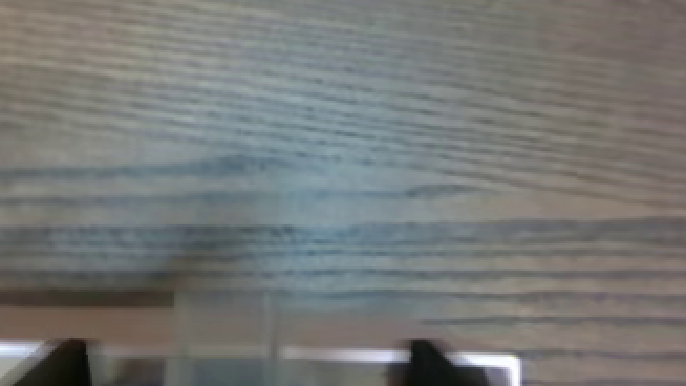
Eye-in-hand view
Looking through the camera, the point at 542,137 is about 10.5 inches away.
Looking through the camera, the point at 233,181 is about 9.5 inches away.
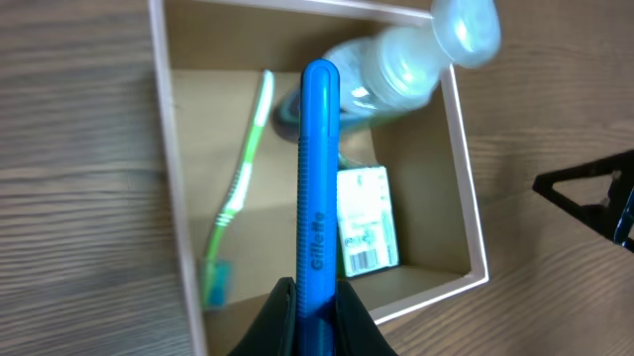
Looking through the camera, the point at 212,326 is about 8.1 inches away.
Looking through the camera, the point at 303,318 is about 3.0 inches away.
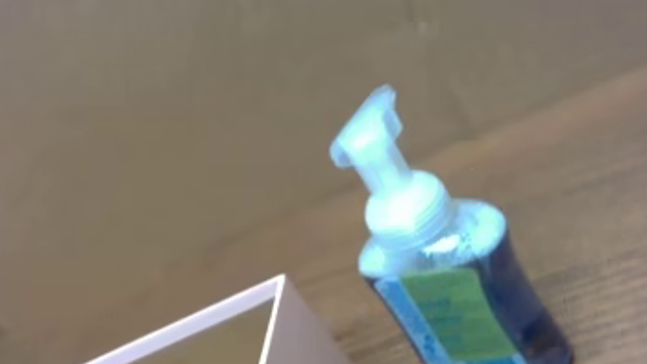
Looking through the camera, the point at 599,241 is about 15.0 inches away.
Looking through the camera, the point at 540,122 is about 22.0 inches away.
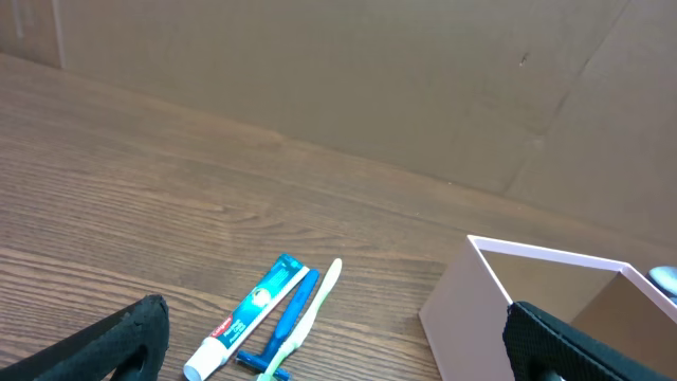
Looking through the camera, the point at 358,288 is about 13.5 inches away.
Looking through the camera, the point at 68,207 is about 12.5 inches away.
